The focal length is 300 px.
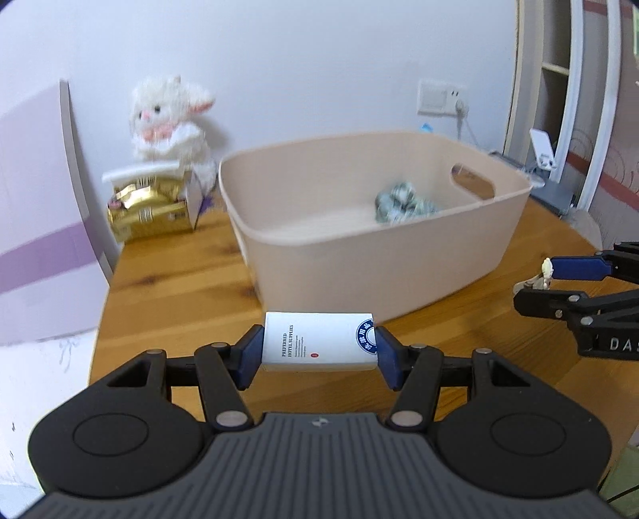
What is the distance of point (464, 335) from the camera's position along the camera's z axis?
243mm

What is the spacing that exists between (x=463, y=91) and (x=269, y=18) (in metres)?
0.528

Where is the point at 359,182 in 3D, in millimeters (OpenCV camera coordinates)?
(49, -102, 375)

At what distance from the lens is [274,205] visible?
346 millimetres

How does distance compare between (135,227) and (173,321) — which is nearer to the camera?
(173,321)

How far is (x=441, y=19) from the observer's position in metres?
0.501

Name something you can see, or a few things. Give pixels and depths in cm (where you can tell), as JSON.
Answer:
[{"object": "gold tissue pack", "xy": [149, 208], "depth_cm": 35.7}, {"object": "beige plastic tub", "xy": [399, 255], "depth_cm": 19.2}, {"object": "small white box", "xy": [318, 344], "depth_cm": 14.2}, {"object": "white plush lamb", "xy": [170, 119], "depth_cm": 39.3}, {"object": "purple-and-white board", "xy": [36, 223]}, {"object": "table", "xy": [167, 288], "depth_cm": 30.0}]

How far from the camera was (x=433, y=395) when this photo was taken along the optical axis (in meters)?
0.069

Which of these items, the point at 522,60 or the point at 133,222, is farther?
the point at 522,60

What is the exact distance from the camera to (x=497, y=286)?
0.291 metres

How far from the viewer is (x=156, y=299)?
0.936ft

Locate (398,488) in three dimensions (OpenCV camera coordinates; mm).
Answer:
(13, 39, 39)

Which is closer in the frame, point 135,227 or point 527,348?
point 527,348

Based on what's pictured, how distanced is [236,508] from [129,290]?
0.336 m

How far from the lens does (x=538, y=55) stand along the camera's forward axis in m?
0.583

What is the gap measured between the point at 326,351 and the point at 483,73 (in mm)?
874

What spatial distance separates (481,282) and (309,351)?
0.242 meters

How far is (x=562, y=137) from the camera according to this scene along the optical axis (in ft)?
2.008
